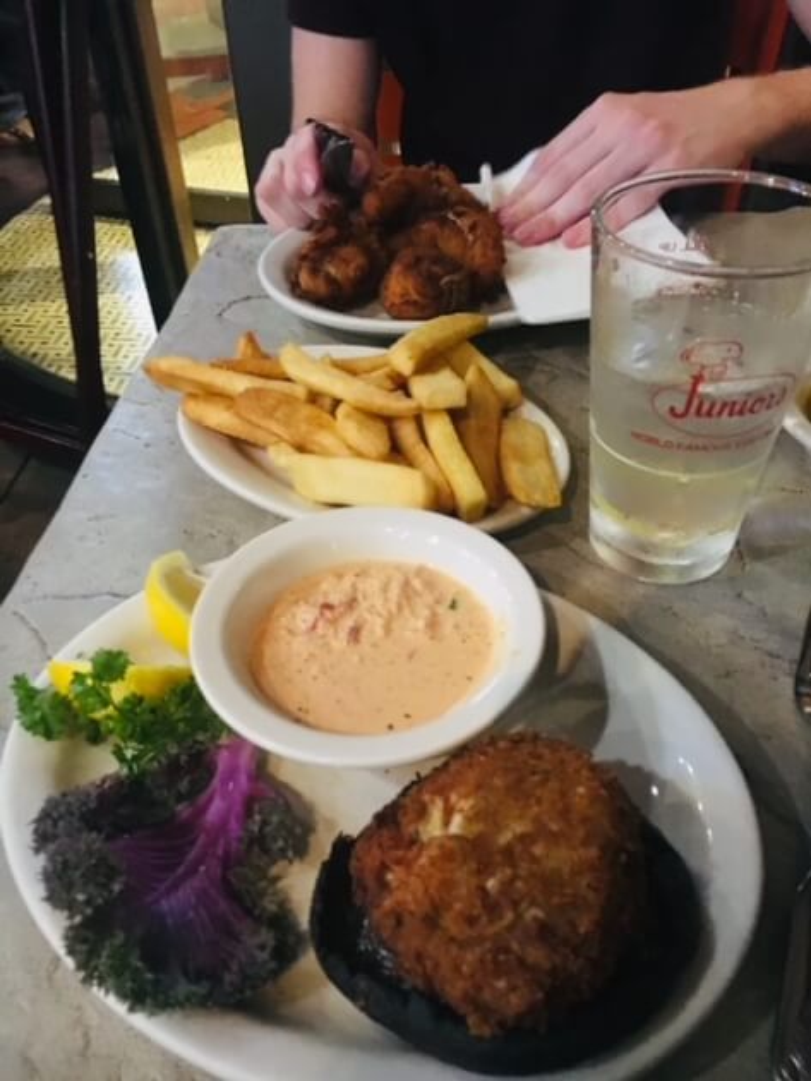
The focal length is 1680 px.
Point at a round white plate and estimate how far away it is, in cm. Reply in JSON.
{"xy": [280, 493], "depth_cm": 70.4}
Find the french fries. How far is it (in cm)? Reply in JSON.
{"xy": [379, 421], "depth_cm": 71.0}
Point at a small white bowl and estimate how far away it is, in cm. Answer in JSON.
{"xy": [338, 546], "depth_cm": 64.2}
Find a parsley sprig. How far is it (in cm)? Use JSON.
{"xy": [119, 716], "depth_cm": 58.0}
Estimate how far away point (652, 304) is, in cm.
63.6
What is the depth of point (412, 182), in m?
0.884
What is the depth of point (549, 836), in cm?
51.4
